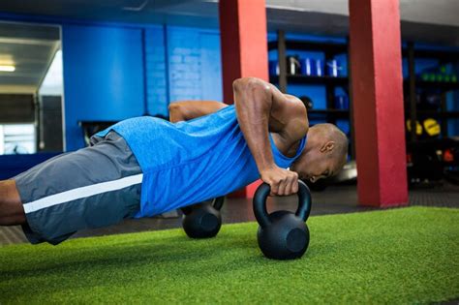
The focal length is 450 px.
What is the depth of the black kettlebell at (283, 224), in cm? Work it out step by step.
Endpoints: (299, 180), (299, 257)
True size ≈ 26.5 cm
Apparent size = 257 - 180 = 77 px
Distance from the camera = focal length · true size / apparent size = 450 · 26.5 / 77 = 154.9 cm
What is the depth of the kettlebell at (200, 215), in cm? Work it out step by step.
Endpoints: (182, 219), (221, 219)
True size ≈ 18.6 cm
Apparent size = 221 - 182 = 39 px
Distance from the camera = focal length · true size / apparent size = 450 · 18.6 / 39 = 214.6 cm
